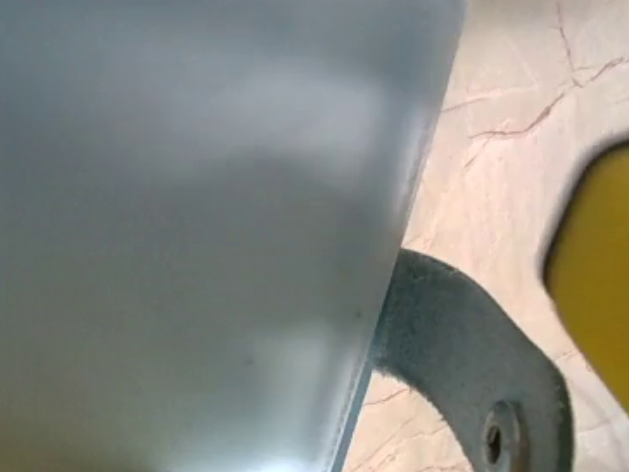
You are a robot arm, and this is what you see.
I need to know which is nearer the camera, point (26, 258) or point (482, 234). Reply in plain English.
Answer:
Pretty sure it's point (26, 258).
Find which of point (467, 25) and the card holder at (75, 215) lies farther from the camera. Reply in plain English.
Answer:
I'd go with point (467, 25).
Depth-wise, point (239, 350) or point (450, 440): which comes first? Reply in plain English.
Answer:
That's point (239, 350).
Could you work out the distance between the card holder at (75, 215) and point (158, 87)? Reply in plain English.
Answer:
My estimate is 1.4 centimetres.
For this image, is point (158, 87) less than 10 centimetres away from the camera? Write 1 for yes and 0 for no.
Answer:
1
